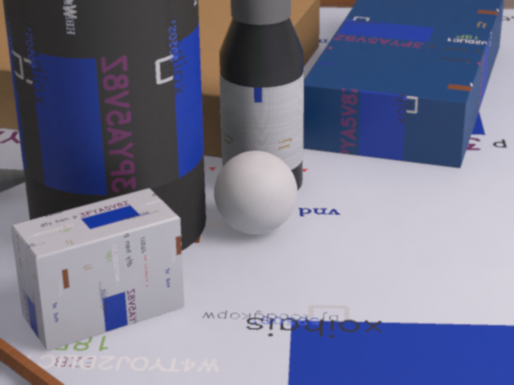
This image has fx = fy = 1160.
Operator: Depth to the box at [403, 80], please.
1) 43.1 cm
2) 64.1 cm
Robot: 2
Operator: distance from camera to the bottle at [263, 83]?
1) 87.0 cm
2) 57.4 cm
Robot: 2
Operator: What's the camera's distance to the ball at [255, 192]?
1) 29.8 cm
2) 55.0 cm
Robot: 2
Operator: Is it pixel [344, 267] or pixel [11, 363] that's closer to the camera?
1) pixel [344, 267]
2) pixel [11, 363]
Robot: 2
